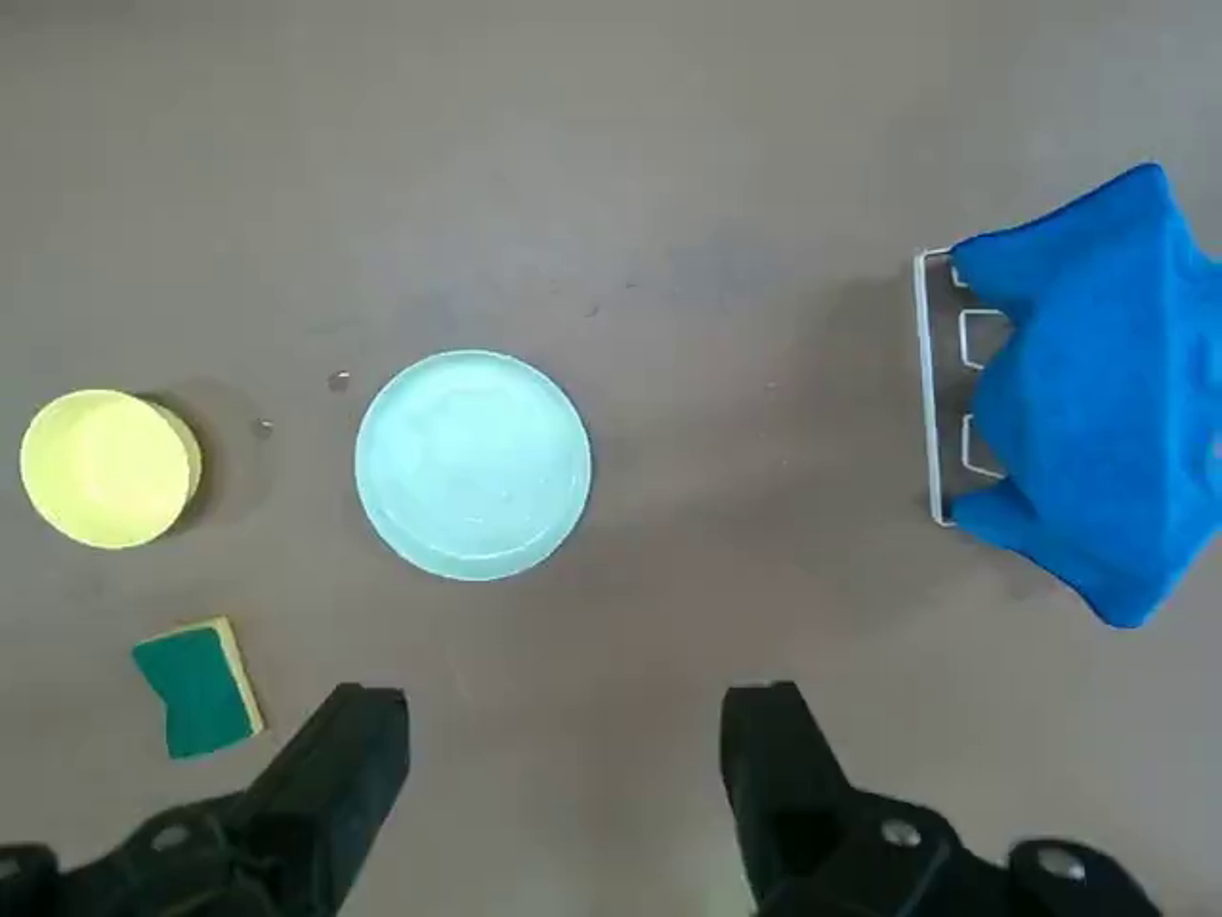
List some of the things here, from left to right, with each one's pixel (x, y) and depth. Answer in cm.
- yellow bowl: [105, 469], 57.5 cm
- green sponge: [197, 671], 59.9 cm
- light blue plate: [472, 465], 59.6 cm
- white dish rack: [942, 436], 61.1 cm
- blue cloth: [1100, 409], 43.7 cm

